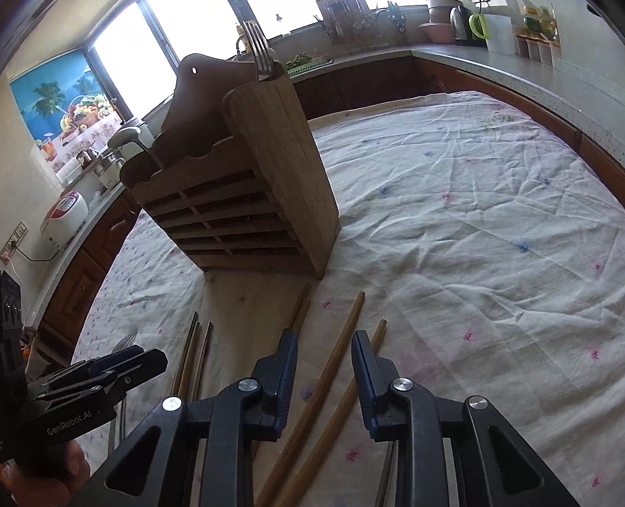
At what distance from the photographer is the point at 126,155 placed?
1329mm

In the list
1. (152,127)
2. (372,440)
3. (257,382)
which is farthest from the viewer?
(152,127)

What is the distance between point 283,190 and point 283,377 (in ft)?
0.323

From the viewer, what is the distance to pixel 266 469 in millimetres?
105

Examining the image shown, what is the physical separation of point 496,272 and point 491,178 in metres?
0.111

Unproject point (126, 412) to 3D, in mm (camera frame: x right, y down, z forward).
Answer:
(-182, 147, 160)

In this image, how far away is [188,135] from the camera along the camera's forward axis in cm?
14.8

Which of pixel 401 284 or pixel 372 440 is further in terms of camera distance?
pixel 401 284

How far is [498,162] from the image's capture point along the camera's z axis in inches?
7.86

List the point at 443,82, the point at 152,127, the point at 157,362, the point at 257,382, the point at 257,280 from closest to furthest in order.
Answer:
1. the point at 257,382
2. the point at 157,362
3. the point at 257,280
4. the point at 443,82
5. the point at 152,127

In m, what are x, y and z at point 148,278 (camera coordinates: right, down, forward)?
(-0.221, 0.030, 0.292)

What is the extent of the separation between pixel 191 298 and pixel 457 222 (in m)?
0.245

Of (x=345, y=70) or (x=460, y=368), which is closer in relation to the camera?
(x=460, y=368)

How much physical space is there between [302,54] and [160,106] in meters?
1.244

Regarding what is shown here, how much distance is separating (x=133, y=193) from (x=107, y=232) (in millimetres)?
1055

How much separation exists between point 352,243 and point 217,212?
103mm

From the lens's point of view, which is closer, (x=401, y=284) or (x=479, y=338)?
(x=479, y=338)

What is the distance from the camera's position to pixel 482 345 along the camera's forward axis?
0.361ft

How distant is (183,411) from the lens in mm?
62

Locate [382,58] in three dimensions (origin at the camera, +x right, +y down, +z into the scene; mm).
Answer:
(279, -826, 813)

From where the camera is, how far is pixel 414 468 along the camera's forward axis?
0.041 metres

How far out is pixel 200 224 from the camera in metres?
0.184

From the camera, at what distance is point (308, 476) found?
96mm
